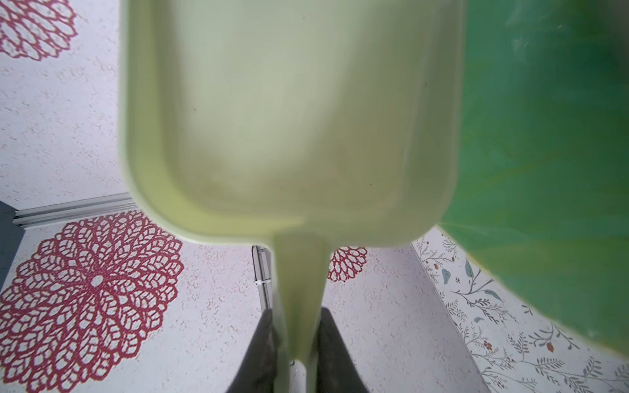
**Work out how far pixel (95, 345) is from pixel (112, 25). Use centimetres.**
56

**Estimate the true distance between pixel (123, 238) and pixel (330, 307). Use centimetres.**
54

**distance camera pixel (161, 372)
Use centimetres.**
43

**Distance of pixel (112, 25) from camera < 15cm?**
No.

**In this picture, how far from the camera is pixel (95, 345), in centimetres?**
45

